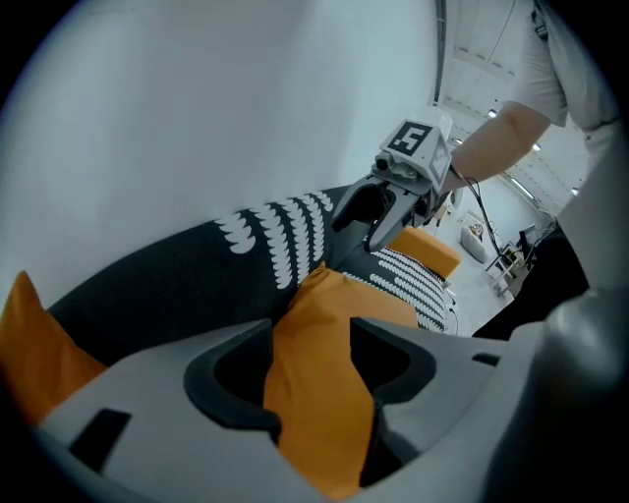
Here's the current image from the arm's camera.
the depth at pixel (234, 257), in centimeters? 22.6
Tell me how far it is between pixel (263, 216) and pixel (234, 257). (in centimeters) 9.3
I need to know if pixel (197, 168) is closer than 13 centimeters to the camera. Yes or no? no
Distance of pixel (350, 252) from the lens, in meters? 0.703
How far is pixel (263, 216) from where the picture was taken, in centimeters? 26.8
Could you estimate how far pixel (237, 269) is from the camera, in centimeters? 23.3
